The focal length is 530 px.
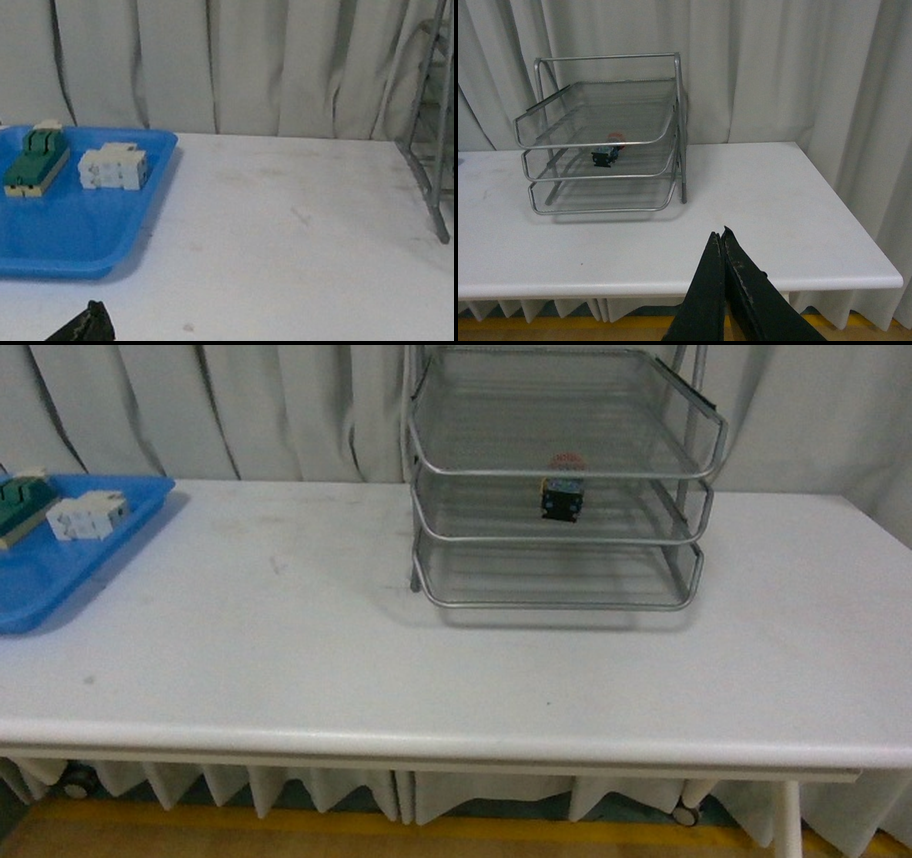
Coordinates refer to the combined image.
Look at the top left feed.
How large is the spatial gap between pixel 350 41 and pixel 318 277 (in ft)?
1.169

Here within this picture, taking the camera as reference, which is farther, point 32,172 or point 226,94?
point 226,94

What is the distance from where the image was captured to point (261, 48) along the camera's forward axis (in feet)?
2.431

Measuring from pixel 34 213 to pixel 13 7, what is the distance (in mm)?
294

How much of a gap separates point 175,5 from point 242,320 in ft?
1.423

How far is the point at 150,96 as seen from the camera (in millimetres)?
789

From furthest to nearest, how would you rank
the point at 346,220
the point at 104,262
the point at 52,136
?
the point at 52,136
the point at 346,220
the point at 104,262

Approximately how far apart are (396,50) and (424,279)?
34.4 centimetres

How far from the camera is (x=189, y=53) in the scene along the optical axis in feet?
2.448

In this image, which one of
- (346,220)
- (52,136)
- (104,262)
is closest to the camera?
(104,262)

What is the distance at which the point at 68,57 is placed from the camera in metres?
0.768

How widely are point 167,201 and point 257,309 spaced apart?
218 mm

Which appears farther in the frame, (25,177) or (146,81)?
(146,81)

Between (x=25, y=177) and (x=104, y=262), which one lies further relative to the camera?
(x=25, y=177)

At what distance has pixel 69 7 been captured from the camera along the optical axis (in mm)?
728

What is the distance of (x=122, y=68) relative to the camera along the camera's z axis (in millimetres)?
763

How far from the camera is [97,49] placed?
757mm

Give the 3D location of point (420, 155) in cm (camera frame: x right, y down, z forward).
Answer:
(27.4, -2.1, 72.9)

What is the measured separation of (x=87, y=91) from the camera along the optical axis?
79.5 cm

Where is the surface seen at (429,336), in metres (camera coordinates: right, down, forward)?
(0.177, 0.145, 0.440)

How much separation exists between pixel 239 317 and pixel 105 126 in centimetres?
45.0

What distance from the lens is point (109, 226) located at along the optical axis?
1.966 feet

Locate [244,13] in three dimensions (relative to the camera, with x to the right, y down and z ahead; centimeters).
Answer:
(2.5, -20.7, 71.3)
